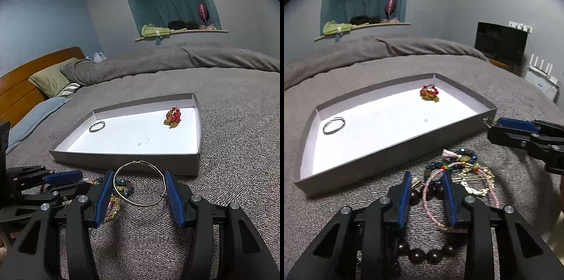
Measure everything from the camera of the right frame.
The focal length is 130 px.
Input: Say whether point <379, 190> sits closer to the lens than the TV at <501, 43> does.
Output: Yes.
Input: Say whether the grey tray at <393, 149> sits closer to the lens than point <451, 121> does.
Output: Yes.
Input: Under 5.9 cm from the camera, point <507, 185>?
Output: No.
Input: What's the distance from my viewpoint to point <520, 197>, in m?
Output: Depth: 0.119 m.
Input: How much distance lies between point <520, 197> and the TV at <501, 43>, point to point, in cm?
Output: Just about 166.2 cm.
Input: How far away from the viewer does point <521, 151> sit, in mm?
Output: Around 165 mm.
